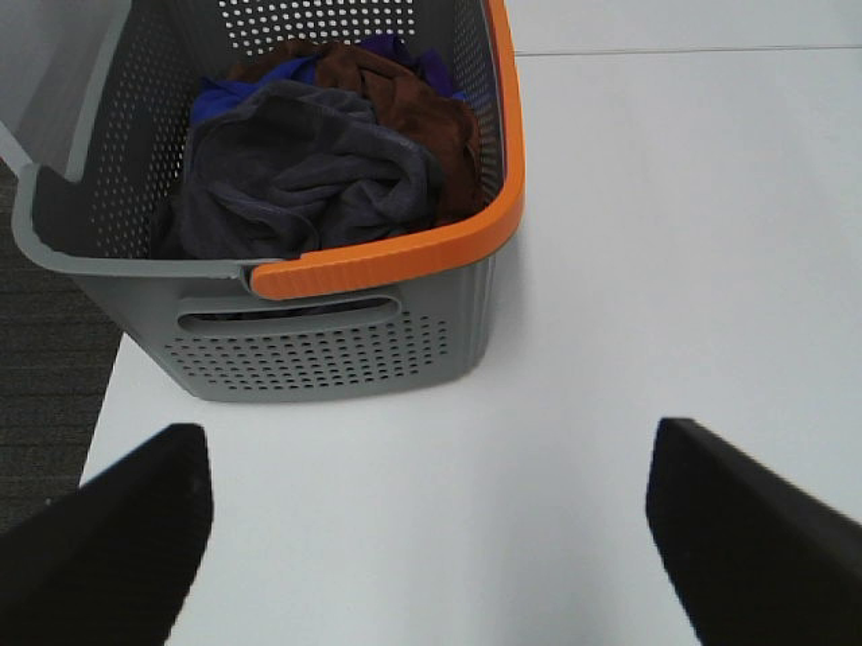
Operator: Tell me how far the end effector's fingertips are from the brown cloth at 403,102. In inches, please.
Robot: 17.2 inches.
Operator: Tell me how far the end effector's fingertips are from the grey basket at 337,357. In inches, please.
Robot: 11.2 inches.
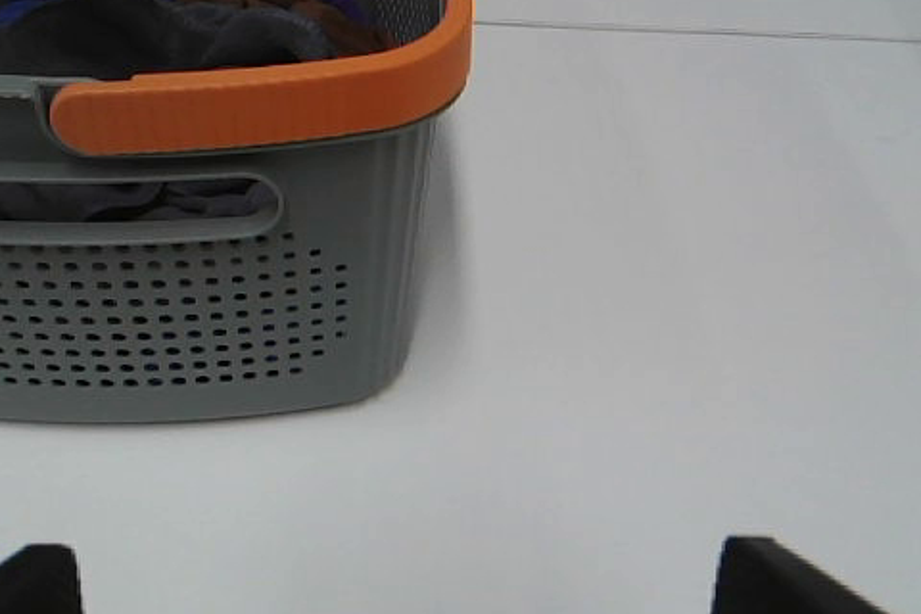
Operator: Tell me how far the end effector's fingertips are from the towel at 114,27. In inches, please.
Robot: 16.6 inches.
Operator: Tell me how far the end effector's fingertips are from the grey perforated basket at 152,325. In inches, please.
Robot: 10.8 inches.
